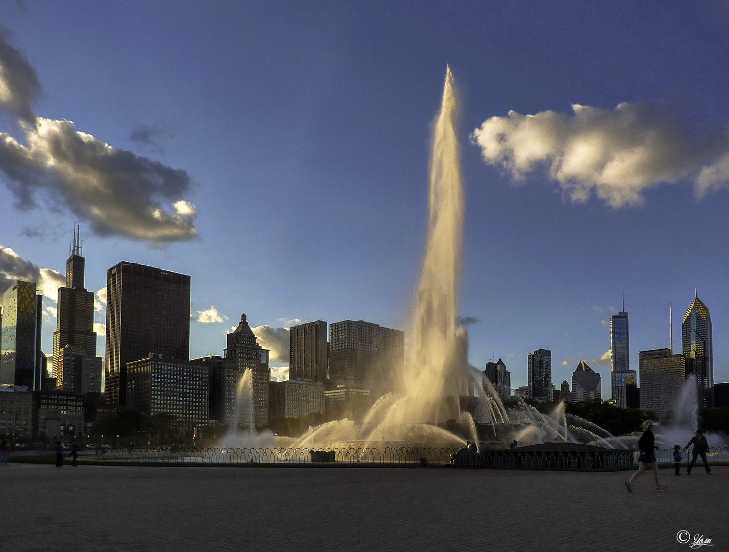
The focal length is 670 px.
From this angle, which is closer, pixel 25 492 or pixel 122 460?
pixel 25 492

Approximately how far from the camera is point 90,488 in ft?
72.7

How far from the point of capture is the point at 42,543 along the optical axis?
37.1 feet

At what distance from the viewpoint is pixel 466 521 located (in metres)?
13.7

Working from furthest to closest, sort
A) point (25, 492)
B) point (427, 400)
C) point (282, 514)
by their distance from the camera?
point (427, 400) > point (25, 492) > point (282, 514)

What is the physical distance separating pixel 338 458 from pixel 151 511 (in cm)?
3695

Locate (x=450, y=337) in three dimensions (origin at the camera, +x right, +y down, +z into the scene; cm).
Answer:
(760, 539, 5931)

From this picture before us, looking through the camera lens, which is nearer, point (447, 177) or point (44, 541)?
point (44, 541)

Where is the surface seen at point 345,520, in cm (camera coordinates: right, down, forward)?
(-39, 507, 1395)

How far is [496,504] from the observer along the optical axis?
661 inches

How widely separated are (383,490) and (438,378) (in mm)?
35950

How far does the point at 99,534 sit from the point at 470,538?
664cm

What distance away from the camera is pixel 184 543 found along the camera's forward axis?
1131 cm

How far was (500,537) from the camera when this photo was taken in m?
11.6

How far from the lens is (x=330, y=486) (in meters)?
22.8

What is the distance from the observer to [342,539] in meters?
11.6

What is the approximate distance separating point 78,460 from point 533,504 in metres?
44.2

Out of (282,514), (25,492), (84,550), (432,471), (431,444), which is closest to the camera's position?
(84,550)

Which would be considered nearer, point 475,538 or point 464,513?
point 475,538

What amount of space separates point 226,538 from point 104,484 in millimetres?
14759

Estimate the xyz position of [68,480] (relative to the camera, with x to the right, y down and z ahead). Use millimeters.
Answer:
(-11884, 8179, 26922)

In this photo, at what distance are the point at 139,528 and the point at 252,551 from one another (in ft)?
11.4

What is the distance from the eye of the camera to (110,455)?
79062 millimetres
